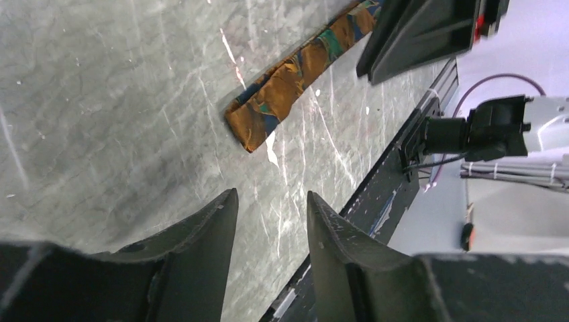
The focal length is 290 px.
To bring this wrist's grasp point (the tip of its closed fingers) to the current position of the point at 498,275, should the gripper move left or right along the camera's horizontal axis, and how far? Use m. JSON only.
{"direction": "right", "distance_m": 0.031}

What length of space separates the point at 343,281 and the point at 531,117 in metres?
0.47

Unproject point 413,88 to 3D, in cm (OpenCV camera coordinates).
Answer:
(21.7, -12.4, 48.2)

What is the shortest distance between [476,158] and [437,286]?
49.7 centimetres

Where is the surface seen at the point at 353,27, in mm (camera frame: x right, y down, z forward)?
(73, -140, 298)

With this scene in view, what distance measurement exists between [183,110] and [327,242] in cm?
13.9

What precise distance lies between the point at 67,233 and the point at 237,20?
0.567ft

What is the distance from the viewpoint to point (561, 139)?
369mm

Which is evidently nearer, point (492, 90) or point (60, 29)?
point (60, 29)

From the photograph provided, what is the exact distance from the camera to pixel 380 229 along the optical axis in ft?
1.32

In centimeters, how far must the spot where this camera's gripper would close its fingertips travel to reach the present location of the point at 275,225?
11.1

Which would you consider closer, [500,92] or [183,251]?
[183,251]

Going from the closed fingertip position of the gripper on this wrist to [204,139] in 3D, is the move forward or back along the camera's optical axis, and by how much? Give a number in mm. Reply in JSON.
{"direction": "forward", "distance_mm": 48}

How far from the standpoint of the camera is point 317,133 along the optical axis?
291mm

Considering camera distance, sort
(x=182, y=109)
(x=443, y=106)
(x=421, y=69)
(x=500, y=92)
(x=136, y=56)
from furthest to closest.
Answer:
(x=500, y=92)
(x=443, y=106)
(x=421, y=69)
(x=182, y=109)
(x=136, y=56)

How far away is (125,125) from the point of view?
0.16 m

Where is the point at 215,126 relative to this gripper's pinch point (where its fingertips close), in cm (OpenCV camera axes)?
(-4.2, -4.3, 5.4)

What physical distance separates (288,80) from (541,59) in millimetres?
644

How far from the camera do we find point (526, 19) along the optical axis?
0.56 metres

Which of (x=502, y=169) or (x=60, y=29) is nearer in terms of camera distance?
(x=60, y=29)

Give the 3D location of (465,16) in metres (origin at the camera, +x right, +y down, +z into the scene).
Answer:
(0.133, -0.108, 0.210)

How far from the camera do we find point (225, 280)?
119 millimetres

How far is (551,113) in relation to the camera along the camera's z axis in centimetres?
37.5

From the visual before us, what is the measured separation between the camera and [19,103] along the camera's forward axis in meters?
0.13

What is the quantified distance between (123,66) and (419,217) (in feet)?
1.73

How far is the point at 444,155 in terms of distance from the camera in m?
0.52

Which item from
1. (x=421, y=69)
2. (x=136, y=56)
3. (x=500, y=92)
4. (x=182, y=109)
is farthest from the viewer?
(x=500, y=92)
